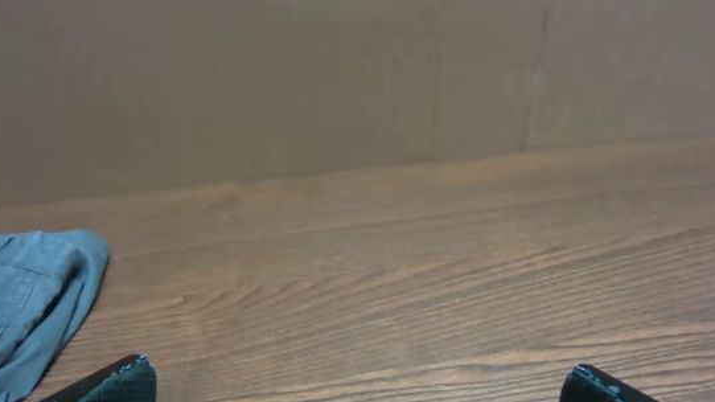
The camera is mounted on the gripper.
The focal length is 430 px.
In which direction and by how much should the end effector translate sideways to align with the blue cloth located at (33, 279)? Answer in inches. A rough figure will do. Answer in JSON. Use signs: + is right.
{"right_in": -10}
What distance along the pointing axis separates the jaws from the blue cloth located at (33, 279)? Answer in inches. A rough figure will do. Answer in JSON.
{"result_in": 8}
